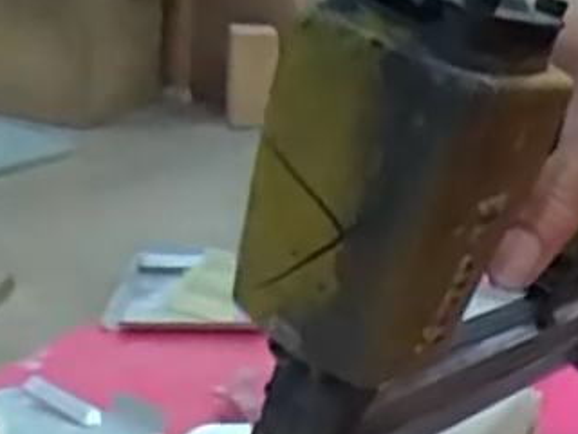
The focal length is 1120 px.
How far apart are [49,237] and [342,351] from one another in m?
0.883

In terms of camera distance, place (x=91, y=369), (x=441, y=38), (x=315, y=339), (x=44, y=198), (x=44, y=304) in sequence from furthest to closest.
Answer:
(x=44, y=198), (x=44, y=304), (x=91, y=369), (x=315, y=339), (x=441, y=38)

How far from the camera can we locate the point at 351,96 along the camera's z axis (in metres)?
0.261

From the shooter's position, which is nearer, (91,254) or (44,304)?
(44,304)

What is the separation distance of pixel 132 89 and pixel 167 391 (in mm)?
915

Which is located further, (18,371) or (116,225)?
(116,225)

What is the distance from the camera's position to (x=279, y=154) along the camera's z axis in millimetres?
274

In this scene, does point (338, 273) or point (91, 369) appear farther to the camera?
point (91, 369)

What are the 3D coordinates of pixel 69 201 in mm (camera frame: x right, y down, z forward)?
(-235, -17, 1229)

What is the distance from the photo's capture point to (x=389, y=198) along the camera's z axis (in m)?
0.261

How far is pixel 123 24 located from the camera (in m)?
1.540

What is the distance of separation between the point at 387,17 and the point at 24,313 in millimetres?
744

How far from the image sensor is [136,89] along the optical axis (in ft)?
5.410

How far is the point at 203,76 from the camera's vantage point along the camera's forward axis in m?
1.603

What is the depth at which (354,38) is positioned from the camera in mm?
260

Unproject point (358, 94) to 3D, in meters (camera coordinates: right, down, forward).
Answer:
(0.016, -0.029, 0.260)

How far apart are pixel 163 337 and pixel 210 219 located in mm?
315

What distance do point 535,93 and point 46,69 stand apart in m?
1.367

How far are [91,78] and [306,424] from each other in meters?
1.345

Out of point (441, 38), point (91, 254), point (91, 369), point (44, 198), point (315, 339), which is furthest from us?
point (44, 198)

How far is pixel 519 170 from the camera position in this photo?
0.910 feet

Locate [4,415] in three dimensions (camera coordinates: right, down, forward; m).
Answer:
(-0.187, 0.130, 0.764)

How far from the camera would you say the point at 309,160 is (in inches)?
10.59
